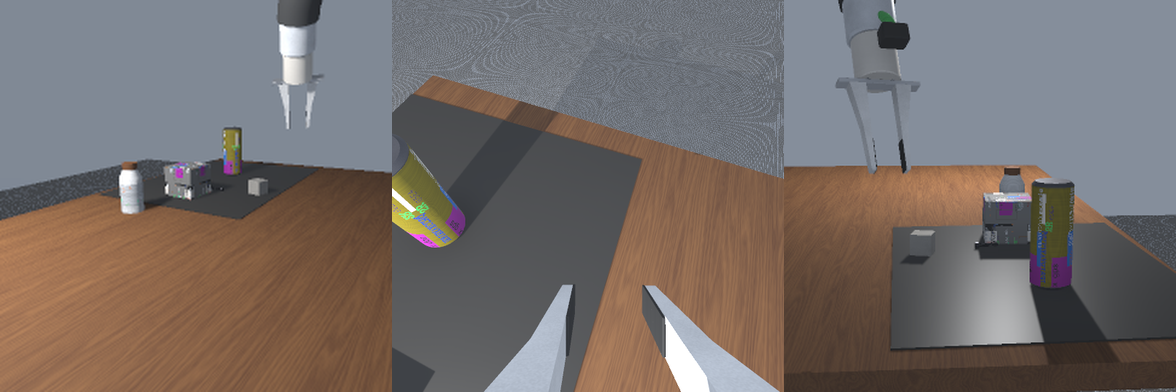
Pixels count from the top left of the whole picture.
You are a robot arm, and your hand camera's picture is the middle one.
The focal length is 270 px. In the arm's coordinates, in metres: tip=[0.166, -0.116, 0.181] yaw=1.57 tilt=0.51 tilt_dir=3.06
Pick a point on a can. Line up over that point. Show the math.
Can: at (398, 187)
Where the gripper would land: (593, 323)
Offset right in the picture ≈ -0.158 m
Offset up in the picture ≈ 0.083 m
Picture right, in the arm's axes = (cos(yaw), sin(yaw)) = (cos(1.57), sin(1.57)) = (0.001, 1.000)
Picture up, in the arm's axes = (-sin(yaw), cos(yaw)) = (-1.000, 0.001)
Move = offset right * picture right + offset up * picture up = -0.158 * (0.001, 1.000) + 0.083 * (-1.000, 0.001) = (-0.083, -0.158) m
Goal = tip + move = (0.166, -0.116) + (-0.083, -0.158) = (0.083, -0.274) m
Distance to move = sqrt((-0.083)^2 + (-0.158)^2) = 0.178 m
Already lined up (within 0.02 m)? 0.178 >= 0.02, so no
